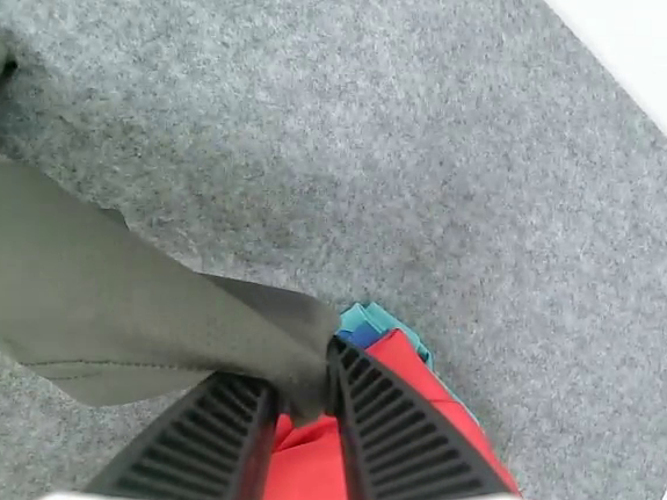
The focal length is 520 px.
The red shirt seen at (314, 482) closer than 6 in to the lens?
nope
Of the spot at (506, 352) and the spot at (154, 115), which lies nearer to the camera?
the spot at (154, 115)
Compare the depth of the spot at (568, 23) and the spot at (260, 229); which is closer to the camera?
the spot at (260, 229)
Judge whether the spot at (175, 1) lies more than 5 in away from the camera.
yep
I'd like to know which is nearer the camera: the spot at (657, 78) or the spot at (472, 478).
the spot at (472, 478)
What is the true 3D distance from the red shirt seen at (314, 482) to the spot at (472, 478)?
7.6 in
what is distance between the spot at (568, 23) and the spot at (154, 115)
11.7 in
